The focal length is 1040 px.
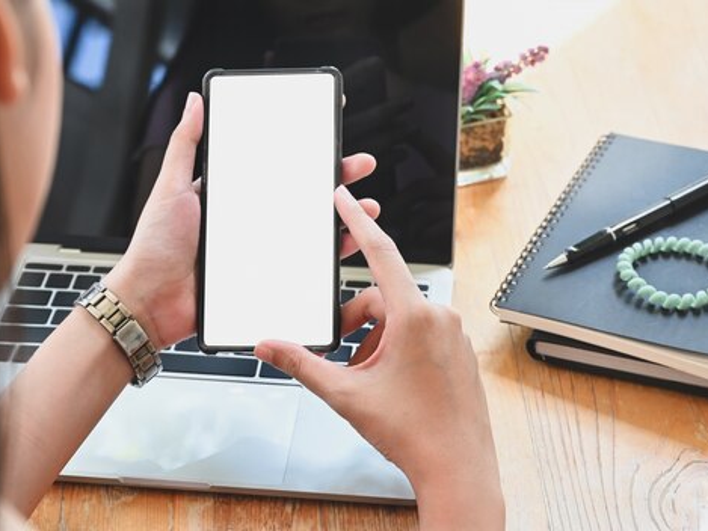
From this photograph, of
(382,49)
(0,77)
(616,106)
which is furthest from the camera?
(616,106)

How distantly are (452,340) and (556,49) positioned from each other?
621mm

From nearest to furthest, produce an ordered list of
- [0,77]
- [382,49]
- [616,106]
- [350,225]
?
[0,77]
[350,225]
[382,49]
[616,106]

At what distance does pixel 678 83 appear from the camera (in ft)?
3.75

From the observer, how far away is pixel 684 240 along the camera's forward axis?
873 mm

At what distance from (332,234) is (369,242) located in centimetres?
7

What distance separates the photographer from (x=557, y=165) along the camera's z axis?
1.05m

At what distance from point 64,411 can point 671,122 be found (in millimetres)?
692

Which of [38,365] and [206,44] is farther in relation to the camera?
[206,44]

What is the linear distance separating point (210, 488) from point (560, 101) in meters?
0.61

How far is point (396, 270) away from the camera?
0.71 m

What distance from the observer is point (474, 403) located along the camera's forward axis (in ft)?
2.29

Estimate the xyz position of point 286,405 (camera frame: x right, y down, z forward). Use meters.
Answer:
(-0.05, 0.11, 0.81)

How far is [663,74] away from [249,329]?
0.63 metres

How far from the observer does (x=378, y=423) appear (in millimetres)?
683

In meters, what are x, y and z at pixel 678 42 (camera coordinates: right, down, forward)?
(0.37, -0.26, 1.20)

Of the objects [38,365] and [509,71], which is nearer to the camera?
[38,365]

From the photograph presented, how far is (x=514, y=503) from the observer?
0.75 metres

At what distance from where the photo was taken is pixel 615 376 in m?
0.84

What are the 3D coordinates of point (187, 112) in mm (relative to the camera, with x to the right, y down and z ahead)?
(-129, -119, 806)

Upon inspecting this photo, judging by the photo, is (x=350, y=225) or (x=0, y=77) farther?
(x=350, y=225)

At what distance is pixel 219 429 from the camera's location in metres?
0.80

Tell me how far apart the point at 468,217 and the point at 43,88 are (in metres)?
0.62
